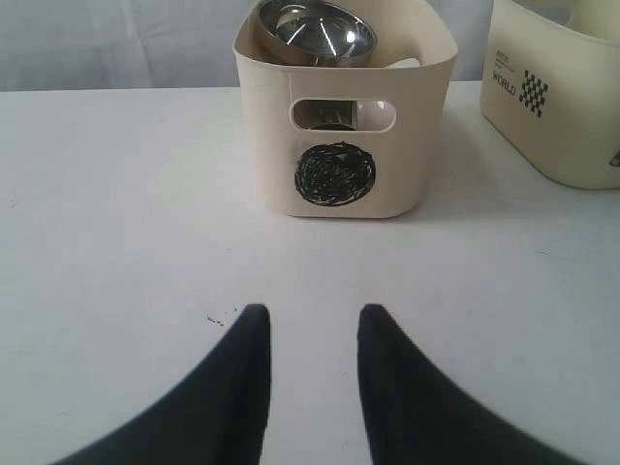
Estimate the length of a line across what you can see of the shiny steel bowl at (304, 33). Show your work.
True span ~ 12.0 cm
Edges: (256, 30), (375, 35)
Span in the image = sqrt((375 - 256)**2 + (35 - 30)**2) = 119 px
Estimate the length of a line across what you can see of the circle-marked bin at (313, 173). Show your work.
True span ~ 15.5 cm
Edges: (244, 108), (442, 108)
Span in the image = 442 - 244 = 198 px
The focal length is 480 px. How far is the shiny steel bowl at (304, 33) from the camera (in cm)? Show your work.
Distance from the camera = focal length * true span / span in the image = 480 * 12.0 / 119 = 48.4 cm
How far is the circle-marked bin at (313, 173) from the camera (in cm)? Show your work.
Distance from the camera = focal length * true span / span in the image = 480 * 15.5 / 198 = 37.6 cm
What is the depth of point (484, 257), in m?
0.39
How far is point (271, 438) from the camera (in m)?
0.26
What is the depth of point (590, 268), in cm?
38.0
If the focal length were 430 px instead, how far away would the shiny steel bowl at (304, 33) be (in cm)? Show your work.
Distance from the camera = focal length * true span / span in the image = 430 * 12.0 / 119 = 43.4 cm
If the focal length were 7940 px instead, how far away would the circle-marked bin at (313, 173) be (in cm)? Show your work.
Distance from the camera = focal length * true span / span in the image = 7940 * 15.5 / 198 = 621.6 cm
